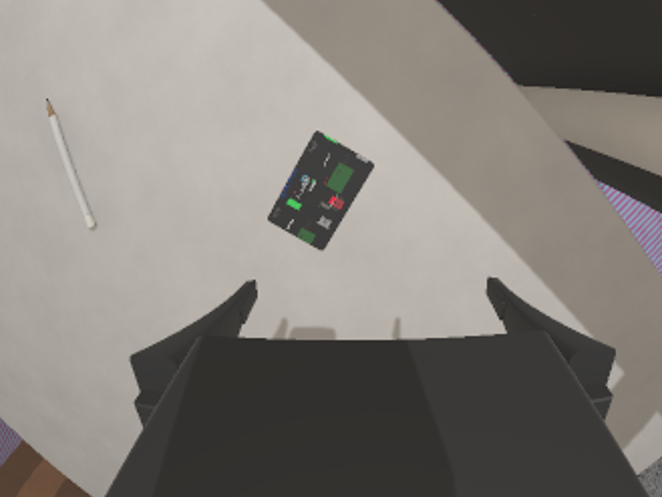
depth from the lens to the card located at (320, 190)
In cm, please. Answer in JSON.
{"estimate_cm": 34.6}

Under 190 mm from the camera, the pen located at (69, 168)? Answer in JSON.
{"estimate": false}

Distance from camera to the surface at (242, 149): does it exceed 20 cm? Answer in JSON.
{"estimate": true}

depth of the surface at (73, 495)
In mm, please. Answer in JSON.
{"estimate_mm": 1712}

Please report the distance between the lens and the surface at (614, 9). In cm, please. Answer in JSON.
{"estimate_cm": 36.5}

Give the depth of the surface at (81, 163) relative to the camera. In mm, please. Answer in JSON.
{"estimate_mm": 363}

